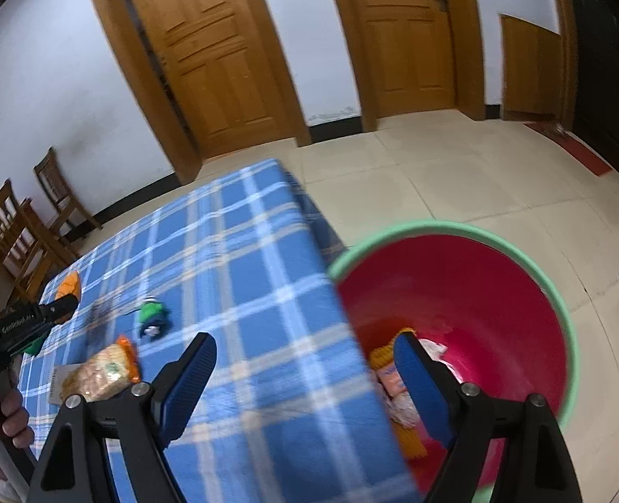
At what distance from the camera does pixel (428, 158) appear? 1.26 metres
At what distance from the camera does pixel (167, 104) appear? 1.48 metres
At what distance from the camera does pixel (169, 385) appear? 0.07 metres
